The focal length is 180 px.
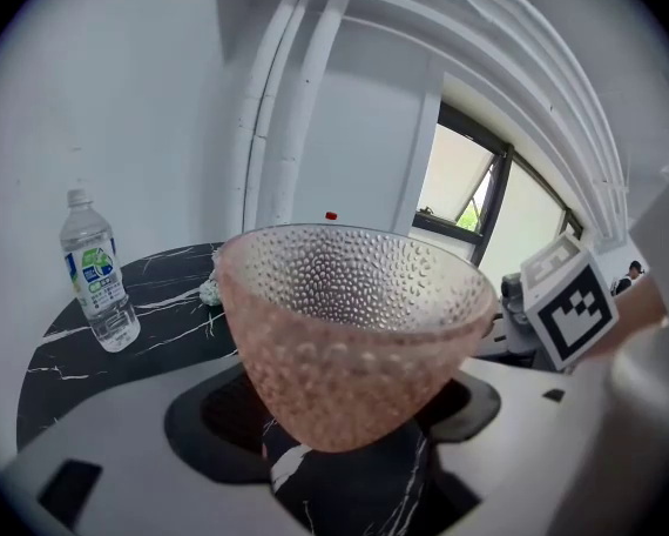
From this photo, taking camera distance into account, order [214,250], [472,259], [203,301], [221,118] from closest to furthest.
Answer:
[203,301] → [214,250] → [221,118] → [472,259]

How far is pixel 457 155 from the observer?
3.628 feet

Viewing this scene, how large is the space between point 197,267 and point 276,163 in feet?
1.441

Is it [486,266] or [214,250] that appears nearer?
[214,250]

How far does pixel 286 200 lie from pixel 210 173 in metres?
0.397

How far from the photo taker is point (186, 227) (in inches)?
26.75

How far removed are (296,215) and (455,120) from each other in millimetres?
1312

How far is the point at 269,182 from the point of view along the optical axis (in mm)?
591

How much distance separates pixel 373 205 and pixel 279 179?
482mm

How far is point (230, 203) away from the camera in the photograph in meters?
0.594

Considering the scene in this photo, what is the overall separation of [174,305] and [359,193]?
824 millimetres

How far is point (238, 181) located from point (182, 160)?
1.034ft

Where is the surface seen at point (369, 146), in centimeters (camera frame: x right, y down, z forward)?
(16.5, -57.5, 73.2)

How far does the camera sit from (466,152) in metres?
1.086

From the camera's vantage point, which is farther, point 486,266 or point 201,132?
point 486,266

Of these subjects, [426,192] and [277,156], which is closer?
[277,156]

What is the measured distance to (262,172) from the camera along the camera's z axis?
582 millimetres

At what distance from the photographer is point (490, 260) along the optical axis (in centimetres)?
140.7

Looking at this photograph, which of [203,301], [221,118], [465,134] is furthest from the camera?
[465,134]

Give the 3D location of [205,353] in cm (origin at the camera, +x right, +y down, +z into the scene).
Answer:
(-16.7, 11.2, 18.8)

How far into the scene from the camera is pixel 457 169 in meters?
1.175

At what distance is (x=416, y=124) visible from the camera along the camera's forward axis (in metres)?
0.700

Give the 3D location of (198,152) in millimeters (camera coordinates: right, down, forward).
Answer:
(-599, -510, 582)
